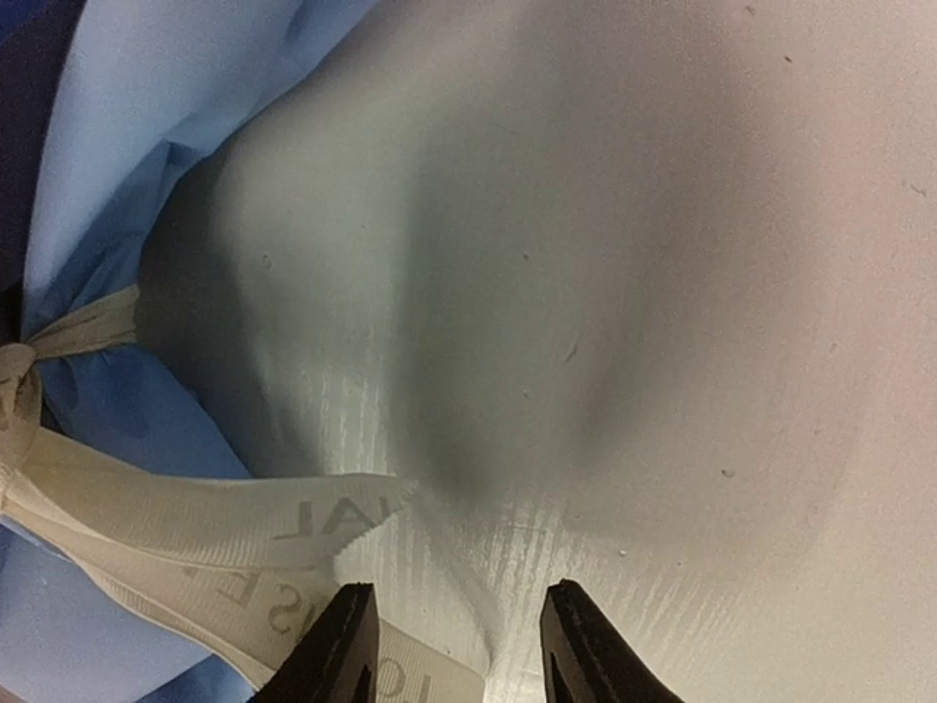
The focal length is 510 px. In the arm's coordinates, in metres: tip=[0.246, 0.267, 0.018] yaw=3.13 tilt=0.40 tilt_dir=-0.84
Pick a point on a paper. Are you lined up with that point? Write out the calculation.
Paper: pixel (163, 147)
Where the gripper would land: (494, 544)
Offset right in the image ≈ -0.069 m
Offset up in the image ≈ 0.096 m
Image right, in the arm's axes = (cos(yaw), sin(yaw)) = (cos(3.13), sin(3.13)) = (-1.000, 0.012)
Image up, in the arm's axes = (-sin(yaw), cos(yaw)) = (-0.012, -1.000)
Move = offset right × image right + offset up × image up = -0.069 × (-1.000, 0.012) + 0.096 × (-0.012, -1.000) = (0.068, -0.097) m
New position = tip + move = (0.246, 0.267) + (0.068, -0.097) = (0.314, 0.170) m
Length of the move = √(0.068² + (-0.097)²) = 0.118 m
Lined up (within 0.02 m)? 0.118 ≥ 0.02, so no
